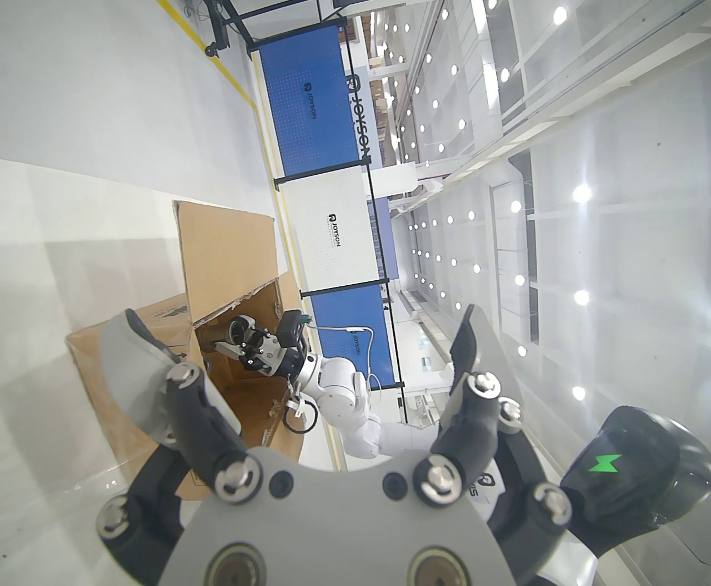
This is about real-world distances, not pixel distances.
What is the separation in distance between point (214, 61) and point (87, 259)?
2.631 metres

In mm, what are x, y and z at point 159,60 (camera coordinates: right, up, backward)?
(-1024, 1352, -1391)

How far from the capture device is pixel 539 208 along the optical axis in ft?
14.296

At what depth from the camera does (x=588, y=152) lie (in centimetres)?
343.0

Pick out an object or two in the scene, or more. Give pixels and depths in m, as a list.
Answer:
- box (234, 260): 0.346 m

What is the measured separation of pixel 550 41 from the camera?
10.774 feet

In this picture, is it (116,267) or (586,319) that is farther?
(586,319)

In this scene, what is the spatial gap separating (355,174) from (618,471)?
10.309 feet

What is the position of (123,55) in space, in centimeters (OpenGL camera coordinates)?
(-102.4, 114.7, -112.4)

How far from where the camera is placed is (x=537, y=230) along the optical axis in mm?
4471

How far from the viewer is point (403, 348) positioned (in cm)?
622.8

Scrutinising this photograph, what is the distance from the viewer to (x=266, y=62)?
285.0 cm

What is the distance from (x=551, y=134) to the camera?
12.947 feet

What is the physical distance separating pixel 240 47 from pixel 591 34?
4.132m

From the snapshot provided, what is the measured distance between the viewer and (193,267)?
0.851 feet

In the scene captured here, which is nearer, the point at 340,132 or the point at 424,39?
the point at 340,132

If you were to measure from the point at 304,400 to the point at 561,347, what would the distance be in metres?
5.323

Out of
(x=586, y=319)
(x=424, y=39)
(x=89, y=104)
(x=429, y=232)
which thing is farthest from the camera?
(x=429, y=232)
